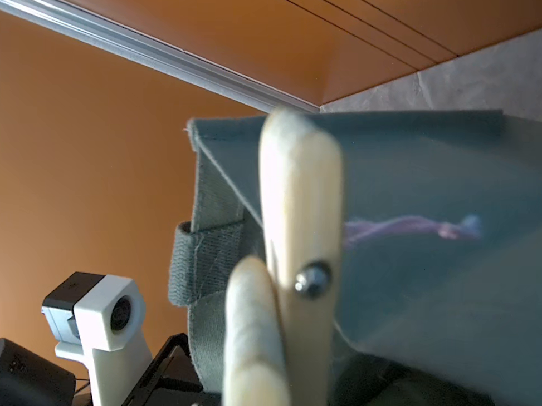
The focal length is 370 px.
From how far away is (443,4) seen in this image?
40.4 centimetres

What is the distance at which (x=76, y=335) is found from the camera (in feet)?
0.72

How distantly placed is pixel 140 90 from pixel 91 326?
2.137ft

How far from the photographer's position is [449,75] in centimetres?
49.5

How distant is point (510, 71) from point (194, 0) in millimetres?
424

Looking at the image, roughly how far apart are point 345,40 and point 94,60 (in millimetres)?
498

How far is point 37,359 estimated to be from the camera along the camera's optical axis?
0.28 metres

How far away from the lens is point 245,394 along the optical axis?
63mm

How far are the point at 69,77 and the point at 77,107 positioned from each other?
0.06m

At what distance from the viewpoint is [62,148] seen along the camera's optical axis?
728mm

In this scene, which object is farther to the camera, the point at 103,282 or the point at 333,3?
the point at 333,3

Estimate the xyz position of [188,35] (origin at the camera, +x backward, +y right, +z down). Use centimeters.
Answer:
(-68.4, -14.9, -28.3)

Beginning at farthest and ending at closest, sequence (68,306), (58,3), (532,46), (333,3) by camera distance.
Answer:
(58,3) > (333,3) > (532,46) > (68,306)

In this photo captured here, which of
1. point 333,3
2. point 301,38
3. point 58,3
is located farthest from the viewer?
point 58,3

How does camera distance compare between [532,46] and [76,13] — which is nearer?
[532,46]

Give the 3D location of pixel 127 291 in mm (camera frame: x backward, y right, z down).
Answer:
(-225, -85, 49)

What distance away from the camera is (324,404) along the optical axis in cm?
7.2

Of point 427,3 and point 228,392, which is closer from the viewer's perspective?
point 228,392

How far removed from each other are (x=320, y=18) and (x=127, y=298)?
422 millimetres

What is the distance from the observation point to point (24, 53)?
27.54 inches

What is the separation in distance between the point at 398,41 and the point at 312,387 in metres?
0.52

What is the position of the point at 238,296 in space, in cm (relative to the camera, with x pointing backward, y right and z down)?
(-7.9, -0.7, 1.8)

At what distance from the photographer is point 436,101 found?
505 millimetres
